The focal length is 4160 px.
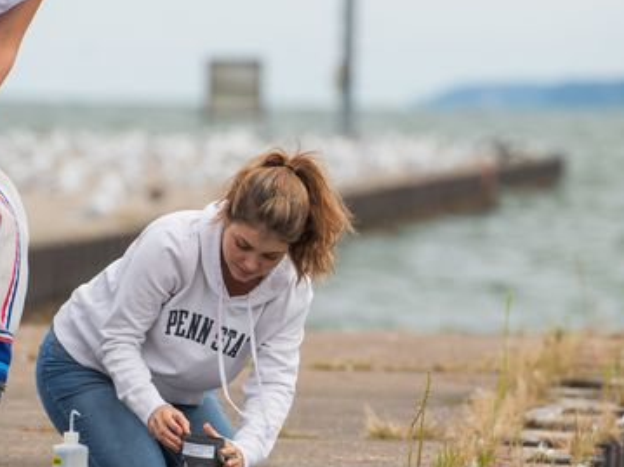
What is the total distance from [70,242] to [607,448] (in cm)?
2473

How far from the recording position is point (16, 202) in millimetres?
12068

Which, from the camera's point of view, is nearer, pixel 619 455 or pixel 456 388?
pixel 619 455

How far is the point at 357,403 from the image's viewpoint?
56.8 ft

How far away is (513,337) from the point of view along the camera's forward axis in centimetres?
2230

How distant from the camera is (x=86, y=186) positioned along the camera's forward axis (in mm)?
67304

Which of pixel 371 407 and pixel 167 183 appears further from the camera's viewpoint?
pixel 167 183

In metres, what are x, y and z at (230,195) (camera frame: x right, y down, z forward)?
(-0.23, -0.11, 11.82)

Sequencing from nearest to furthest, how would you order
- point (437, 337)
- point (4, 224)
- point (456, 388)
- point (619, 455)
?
1. point (4, 224)
2. point (619, 455)
3. point (456, 388)
4. point (437, 337)

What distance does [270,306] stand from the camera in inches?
486

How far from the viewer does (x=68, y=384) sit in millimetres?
12730

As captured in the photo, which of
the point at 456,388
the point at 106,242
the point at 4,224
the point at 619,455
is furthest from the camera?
the point at 106,242

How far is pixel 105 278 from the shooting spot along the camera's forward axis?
41.5 ft

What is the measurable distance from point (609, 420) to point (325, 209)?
11.0ft

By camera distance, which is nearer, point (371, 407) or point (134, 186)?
point (371, 407)

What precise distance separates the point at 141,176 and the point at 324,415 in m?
54.3

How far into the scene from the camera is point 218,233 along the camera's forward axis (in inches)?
475

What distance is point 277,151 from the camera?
11.9m

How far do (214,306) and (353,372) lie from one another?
23.8ft

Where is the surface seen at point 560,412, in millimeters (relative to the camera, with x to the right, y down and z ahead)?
(928, 669, 15524)

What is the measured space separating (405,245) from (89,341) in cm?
5598

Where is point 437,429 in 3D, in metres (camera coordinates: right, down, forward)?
(0.46, 0.72, 15.16)

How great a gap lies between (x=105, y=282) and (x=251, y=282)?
0.65m
